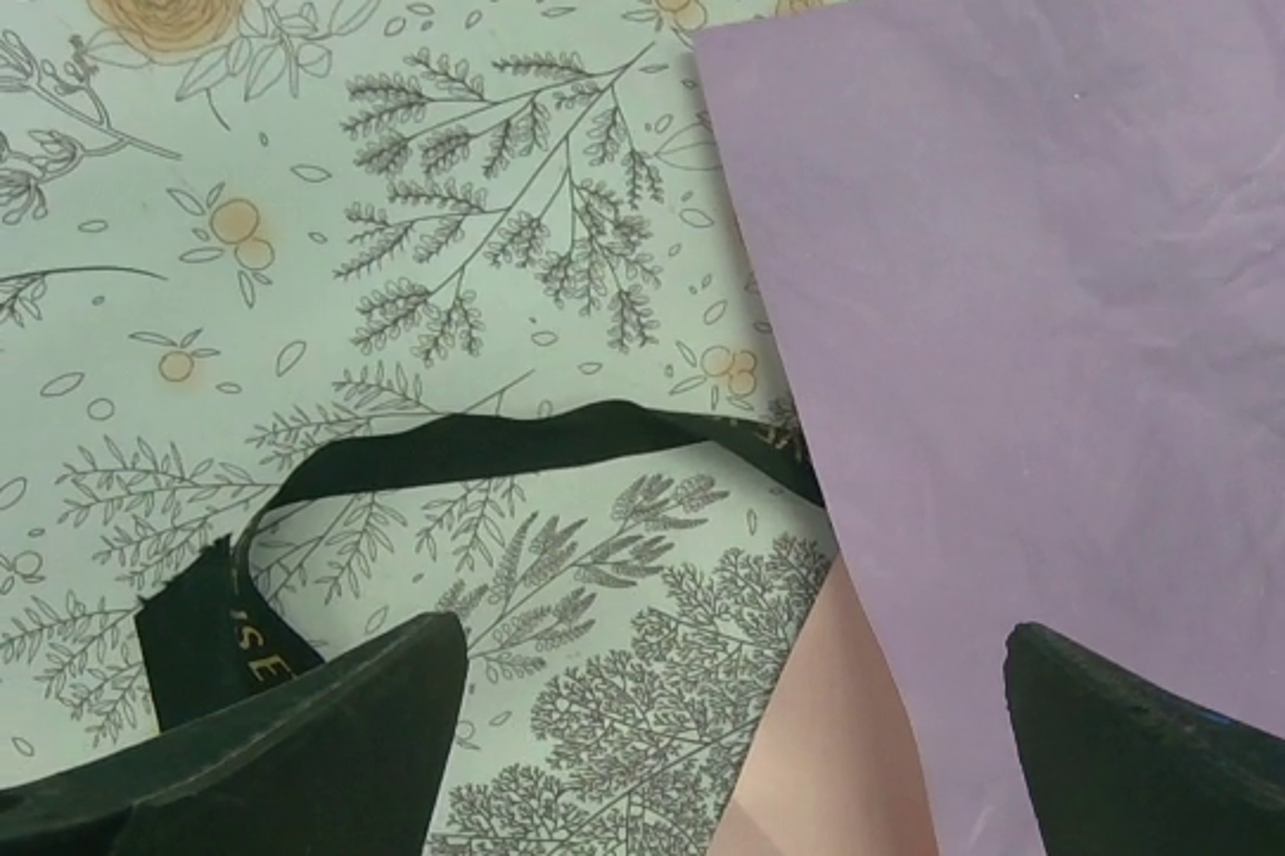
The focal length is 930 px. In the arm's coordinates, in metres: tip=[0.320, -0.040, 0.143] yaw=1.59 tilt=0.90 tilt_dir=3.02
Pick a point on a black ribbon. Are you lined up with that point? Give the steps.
Black ribbon: pixel (219, 648)
Where the gripper would land if lowered straight down: (661, 592)
Gap right in the image ≈ -0.119 m
Gap up in the image ≈ -0.014 m
Image right, in the arm's axes = (cos(yaw), sin(yaw)) = (cos(1.59), sin(1.59)) = (-0.019, 1.000)
Image up, in the arm's axes = (-sin(yaw), cos(yaw)) = (-1.000, -0.019)
Move = gap right * image right + gap up * image up = -0.119 * (-0.019, 1.000) + (-0.014) * (-1.000, -0.019) = (0.016, -0.119) m
Target = tip + move = (0.320, -0.040) + (0.016, -0.119) = (0.336, -0.159) m
Distance to move = sqrt(0.016^2 + (-0.119)^2) = 0.120 m
Lined up (within 0.02 m)? 0.120 >= 0.02, so no
